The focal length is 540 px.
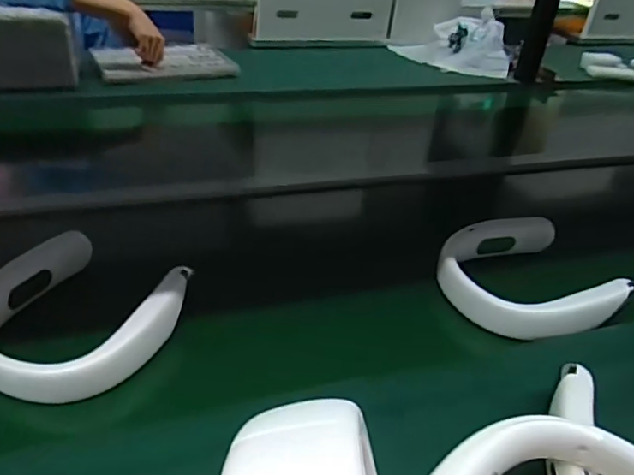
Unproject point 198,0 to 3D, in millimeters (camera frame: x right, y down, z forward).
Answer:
(-364, -720, 1661)

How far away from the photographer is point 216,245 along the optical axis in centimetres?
179.9

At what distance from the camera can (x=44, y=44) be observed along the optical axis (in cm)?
112.1

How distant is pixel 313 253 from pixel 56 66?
120.7cm

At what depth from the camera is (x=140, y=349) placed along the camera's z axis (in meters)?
0.52

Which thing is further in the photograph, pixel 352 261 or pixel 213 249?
pixel 352 261

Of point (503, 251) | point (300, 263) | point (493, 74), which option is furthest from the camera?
point (300, 263)

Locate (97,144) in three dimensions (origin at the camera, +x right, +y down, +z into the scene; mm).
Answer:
(-587, -248, 1423)

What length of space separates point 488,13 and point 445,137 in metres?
0.85

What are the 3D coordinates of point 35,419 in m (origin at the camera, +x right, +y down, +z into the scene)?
(-0.251, 0.162, 0.461)

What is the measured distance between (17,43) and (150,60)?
0.903 ft

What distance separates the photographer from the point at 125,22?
3.988ft

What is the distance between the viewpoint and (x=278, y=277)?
214.6 centimetres

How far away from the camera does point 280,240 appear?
211.2cm

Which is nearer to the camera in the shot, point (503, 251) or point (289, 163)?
point (503, 251)

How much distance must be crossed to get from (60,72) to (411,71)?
996 mm

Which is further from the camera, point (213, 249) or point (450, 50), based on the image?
point (213, 249)

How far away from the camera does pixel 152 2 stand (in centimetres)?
160.6

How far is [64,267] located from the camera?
0.60 meters

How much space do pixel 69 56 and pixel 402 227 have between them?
4.590 ft

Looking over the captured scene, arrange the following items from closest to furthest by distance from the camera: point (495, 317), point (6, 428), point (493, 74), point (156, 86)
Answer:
point (6, 428)
point (495, 317)
point (156, 86)
point (493, 74)

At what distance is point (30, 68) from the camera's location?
3.760 feet

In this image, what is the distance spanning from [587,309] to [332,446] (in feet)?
1.75
